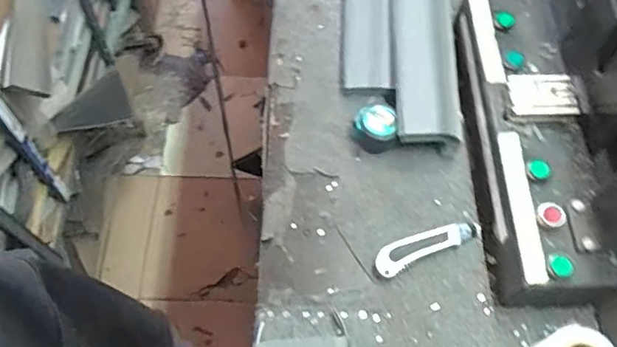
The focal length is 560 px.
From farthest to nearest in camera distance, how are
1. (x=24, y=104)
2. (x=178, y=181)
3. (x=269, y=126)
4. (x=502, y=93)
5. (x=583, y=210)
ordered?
1. (x=178, y=181)
2. (x=24, y=104)
3. (x=269, y=126)
4. (x=502, y=93)
5. (x=583, y=210)

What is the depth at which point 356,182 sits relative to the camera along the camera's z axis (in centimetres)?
76.4

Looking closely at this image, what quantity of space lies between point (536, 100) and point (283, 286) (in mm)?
393

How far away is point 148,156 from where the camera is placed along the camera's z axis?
5.857 ft

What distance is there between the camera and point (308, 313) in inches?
26.81

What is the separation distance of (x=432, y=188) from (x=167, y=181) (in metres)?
1.189

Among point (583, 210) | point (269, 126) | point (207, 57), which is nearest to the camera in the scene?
point (583, 210)

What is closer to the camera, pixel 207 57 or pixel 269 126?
pixel 269 126

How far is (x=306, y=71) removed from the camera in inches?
33.18

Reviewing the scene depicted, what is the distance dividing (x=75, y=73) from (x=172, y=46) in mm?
852

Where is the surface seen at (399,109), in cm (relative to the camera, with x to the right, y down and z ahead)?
(12.5, -8.7, 76.7)

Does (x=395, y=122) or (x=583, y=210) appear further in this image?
(x=395, y=122)

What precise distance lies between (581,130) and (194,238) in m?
1.233

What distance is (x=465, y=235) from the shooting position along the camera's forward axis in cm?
72.2

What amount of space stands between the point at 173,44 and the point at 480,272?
5.384ft

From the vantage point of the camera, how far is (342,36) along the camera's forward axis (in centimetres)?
86.6

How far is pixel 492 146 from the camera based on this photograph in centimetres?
72.7

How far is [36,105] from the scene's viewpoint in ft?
3.351

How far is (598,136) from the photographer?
2.222 feet

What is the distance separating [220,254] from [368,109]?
998mm

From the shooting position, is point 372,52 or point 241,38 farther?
point 241,38

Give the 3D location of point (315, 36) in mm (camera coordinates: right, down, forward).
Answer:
(11, -214, 875)

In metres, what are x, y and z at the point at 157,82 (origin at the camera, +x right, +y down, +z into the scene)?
(-0.508, -0.307, 1.887)
